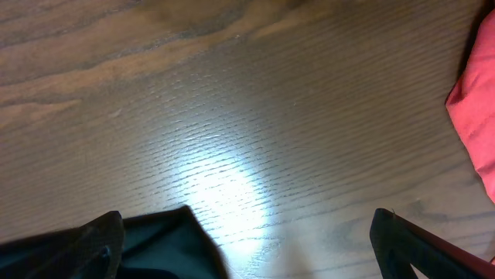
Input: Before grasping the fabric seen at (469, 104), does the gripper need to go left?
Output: No.
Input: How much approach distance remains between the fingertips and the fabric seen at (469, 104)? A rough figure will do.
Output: 12 centimeters.
